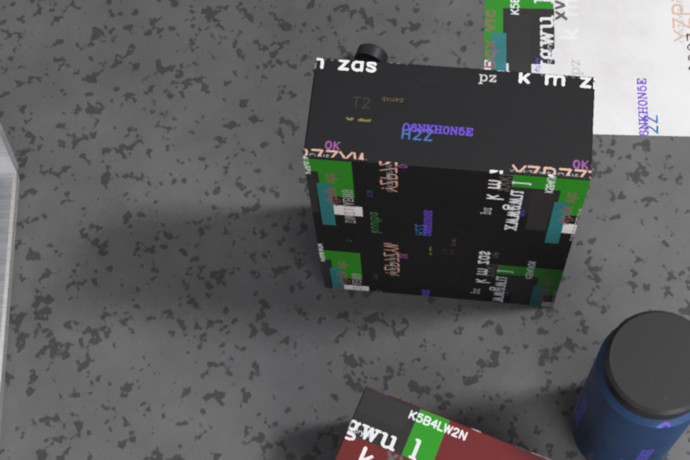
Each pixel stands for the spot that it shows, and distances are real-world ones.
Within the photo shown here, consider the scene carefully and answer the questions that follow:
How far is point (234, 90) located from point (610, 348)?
0.369 m

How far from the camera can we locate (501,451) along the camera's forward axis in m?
0.771

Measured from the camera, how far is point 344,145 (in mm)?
710

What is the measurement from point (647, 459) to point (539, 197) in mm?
186

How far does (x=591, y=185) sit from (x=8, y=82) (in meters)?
0.429

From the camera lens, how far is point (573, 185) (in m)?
0.704

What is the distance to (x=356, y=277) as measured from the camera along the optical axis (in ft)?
2.855

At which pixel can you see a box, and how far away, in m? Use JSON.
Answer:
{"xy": [447, 178], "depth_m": 0.714}

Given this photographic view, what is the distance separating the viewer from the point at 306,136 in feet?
2.339

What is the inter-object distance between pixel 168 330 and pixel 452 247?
21.1 centimetres

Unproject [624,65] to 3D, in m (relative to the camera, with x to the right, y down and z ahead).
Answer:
(0.202, -0.118, 0.951)

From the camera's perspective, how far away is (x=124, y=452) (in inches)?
33.79

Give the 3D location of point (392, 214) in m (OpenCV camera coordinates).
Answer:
(0.028, -0.009, 0.768)

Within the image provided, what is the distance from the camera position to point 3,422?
870mm

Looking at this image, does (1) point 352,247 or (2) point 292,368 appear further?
(2) point 292,368

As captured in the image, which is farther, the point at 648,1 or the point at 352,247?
the point at 648,1

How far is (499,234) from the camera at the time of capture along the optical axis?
30.63 inches

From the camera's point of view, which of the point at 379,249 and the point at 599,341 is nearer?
the point at 379,249
